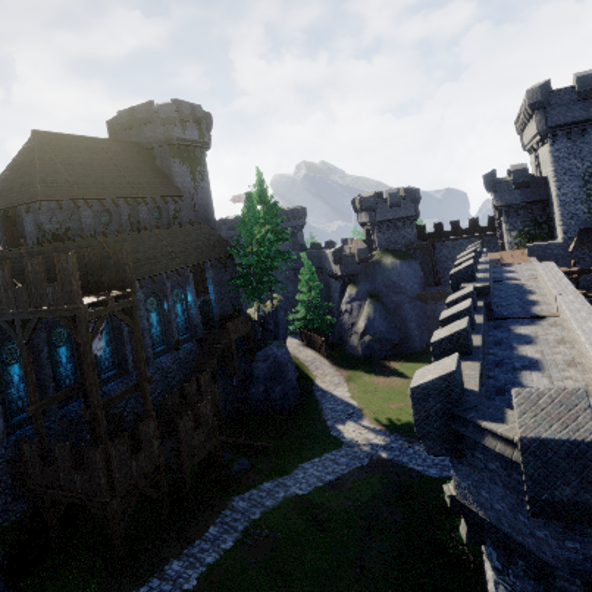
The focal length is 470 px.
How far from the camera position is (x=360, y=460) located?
32817 mm

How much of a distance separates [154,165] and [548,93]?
3346 centimetres

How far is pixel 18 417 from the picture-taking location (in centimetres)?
2343

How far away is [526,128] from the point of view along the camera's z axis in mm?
49910

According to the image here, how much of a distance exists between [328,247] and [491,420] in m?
61.6

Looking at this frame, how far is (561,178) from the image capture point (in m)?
39.0

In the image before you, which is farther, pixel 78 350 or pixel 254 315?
pixel 254 315

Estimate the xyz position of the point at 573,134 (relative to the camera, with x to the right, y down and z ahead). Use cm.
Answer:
(2199, -1311, 3800)

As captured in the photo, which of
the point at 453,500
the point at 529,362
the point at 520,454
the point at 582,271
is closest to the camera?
the point at 520,454

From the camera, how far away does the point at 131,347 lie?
31.0 meters

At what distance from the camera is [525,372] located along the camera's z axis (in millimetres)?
17246

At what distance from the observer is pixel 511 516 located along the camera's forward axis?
1194 cm

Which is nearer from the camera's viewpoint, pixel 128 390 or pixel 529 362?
pixel 529 362

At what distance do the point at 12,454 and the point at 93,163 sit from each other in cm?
2095

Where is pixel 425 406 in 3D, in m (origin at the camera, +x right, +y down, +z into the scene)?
(3.29, 2.74, 13.08)

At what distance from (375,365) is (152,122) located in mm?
32520

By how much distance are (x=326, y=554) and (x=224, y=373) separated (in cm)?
1732

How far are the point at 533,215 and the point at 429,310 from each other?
568 inches

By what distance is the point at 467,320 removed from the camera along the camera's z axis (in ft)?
55.4

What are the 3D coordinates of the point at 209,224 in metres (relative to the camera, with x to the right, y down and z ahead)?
(-8.77, -7.36, 45.87)

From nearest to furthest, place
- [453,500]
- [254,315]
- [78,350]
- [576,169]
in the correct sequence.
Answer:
1. [453,500]
2. [78,350]
3. [576,169]
4. [254,315]

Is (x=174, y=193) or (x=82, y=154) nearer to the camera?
(x=82, y=154)

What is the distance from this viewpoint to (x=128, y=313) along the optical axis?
70.4 ft
